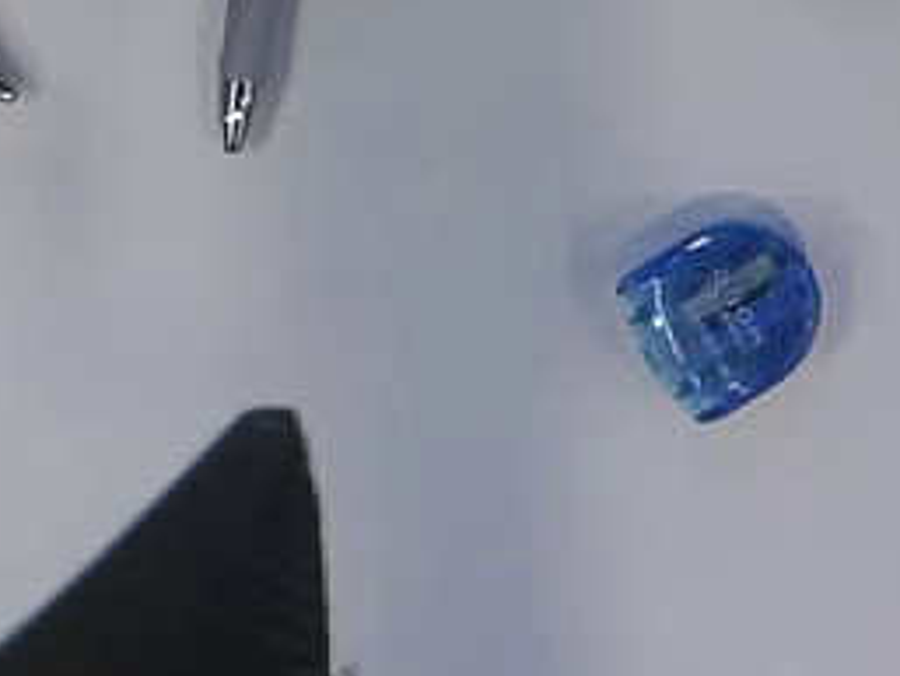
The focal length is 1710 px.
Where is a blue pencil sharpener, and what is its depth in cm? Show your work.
Position in the image: (726, 306)
Edge pixels: (650, 360), (808, 263)
Span in the image = sqrt((808 - 650)^2 + (360 - 263)^2) = 185 px
Real span ≈ 4.0 cm
Distance = focal length * real span / span in the image = 1710 * 4.0 / 185 = 37.0 cm
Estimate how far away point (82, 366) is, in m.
0.385
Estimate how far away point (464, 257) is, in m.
0.382
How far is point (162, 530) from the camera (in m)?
0.097
